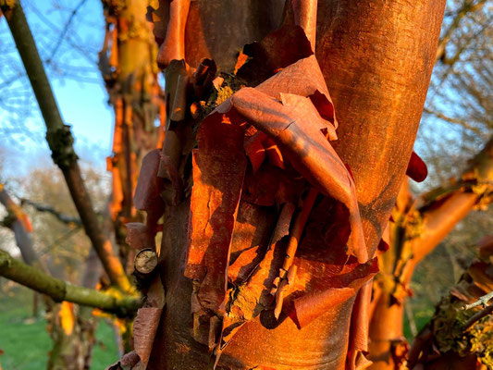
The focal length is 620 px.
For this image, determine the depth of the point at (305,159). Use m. approximately 0.260 metres
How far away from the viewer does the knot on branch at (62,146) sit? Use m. approximately 0.503 metres
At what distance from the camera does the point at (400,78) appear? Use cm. approximately 29.0 centimetres
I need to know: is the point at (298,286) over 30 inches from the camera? no
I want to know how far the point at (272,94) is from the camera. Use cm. approximately 26.9 centimetres
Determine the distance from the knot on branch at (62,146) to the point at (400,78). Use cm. approximately 30.8 centimetres
